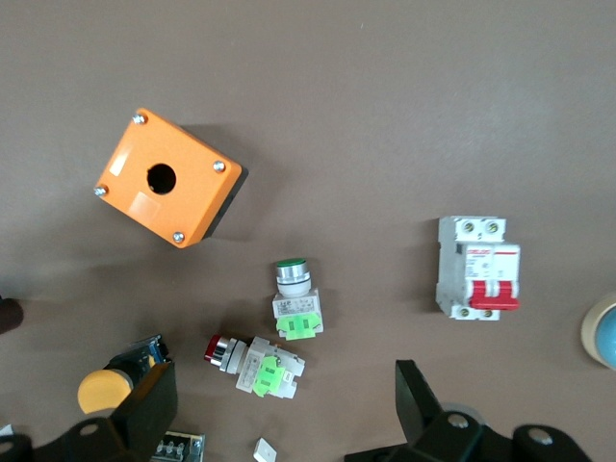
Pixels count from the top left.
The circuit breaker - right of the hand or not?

yes

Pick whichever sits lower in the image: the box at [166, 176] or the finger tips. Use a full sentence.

In the image, the finger tips appear lower than the box at [166, 176].

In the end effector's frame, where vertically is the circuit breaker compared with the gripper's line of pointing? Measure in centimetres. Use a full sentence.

In the wrist camera image, the vertical offset of the circuit breaker from the gripper's pointing line is 2.4 centimetres up.

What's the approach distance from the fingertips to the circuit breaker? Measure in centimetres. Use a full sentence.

To be level with the circuit breaker, the gripper must still advance 9.4 centimetres.

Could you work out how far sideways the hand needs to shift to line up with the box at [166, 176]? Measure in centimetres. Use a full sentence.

Compared with the fingertips, the box sits off to the side by 9.4 centimetres to the left.

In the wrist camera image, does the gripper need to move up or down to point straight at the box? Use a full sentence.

Seen from the hand camera, aiming at the box calls for a shift up.

